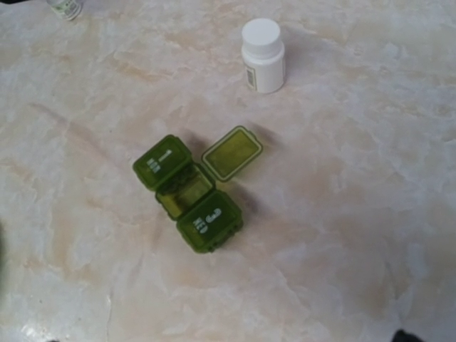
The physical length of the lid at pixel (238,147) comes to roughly 1.6in.
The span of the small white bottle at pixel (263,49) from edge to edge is 1.2in.
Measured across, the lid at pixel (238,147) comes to 1.1in.
